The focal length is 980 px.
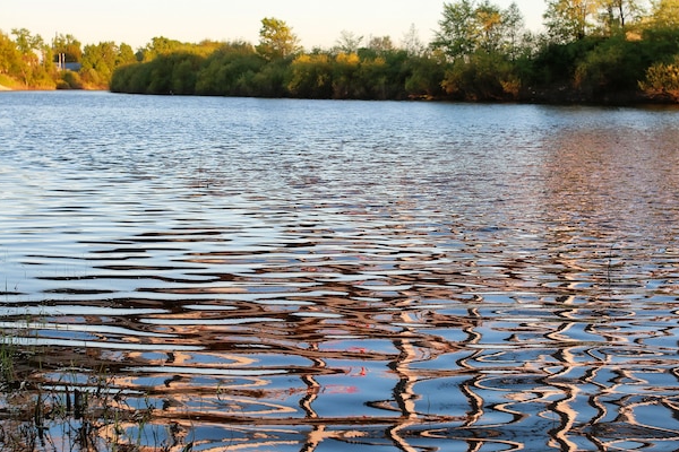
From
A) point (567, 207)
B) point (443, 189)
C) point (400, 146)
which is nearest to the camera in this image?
point (567, 207)

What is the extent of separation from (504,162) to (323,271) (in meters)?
15.8

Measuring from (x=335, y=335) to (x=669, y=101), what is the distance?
76.5 meters

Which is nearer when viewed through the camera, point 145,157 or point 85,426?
point 85,426

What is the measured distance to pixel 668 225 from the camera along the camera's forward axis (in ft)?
42.6

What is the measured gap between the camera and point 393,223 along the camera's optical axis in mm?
13274

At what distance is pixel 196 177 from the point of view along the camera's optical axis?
19.7 meters

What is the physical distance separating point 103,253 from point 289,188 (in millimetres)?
7878

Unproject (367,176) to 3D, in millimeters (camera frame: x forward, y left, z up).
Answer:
(20517, -582, 1033)

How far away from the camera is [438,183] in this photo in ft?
62.2

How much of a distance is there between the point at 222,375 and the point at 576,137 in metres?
31.1

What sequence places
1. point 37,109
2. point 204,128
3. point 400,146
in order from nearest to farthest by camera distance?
point 400,146 < point 204,128 < point 37,109

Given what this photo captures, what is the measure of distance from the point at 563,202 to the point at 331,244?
591 cm

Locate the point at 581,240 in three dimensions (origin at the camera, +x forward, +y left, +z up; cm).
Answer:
(1172, -290, -17)

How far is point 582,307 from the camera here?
25.6 ft

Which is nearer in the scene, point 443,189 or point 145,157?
point 443,189

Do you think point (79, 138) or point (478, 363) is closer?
point (478, 363)

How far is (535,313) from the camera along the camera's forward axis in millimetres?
7583

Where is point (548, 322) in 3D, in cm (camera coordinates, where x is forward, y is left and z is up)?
(726, -155, -72)

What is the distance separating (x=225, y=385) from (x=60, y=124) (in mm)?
40633

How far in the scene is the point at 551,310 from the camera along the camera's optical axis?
7716 mm

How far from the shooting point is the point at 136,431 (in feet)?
15.5

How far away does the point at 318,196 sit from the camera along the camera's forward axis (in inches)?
657
